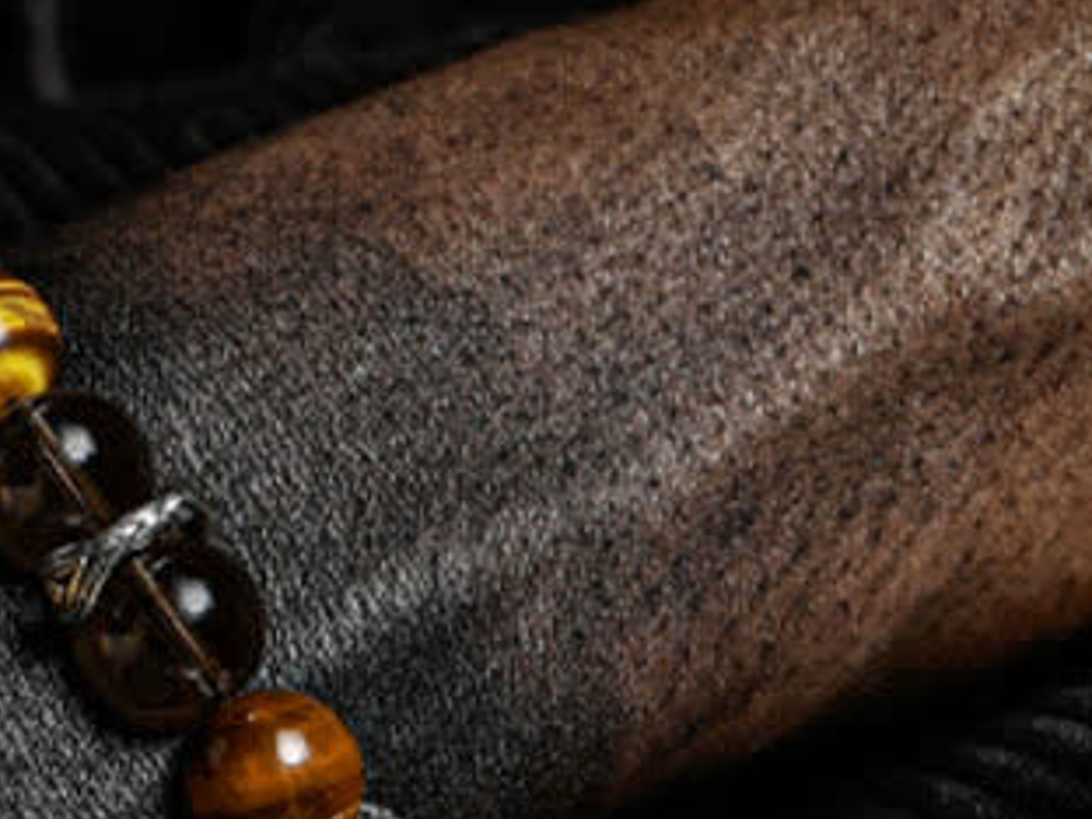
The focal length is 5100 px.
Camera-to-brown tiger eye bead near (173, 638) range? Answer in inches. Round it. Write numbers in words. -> thirteen inches
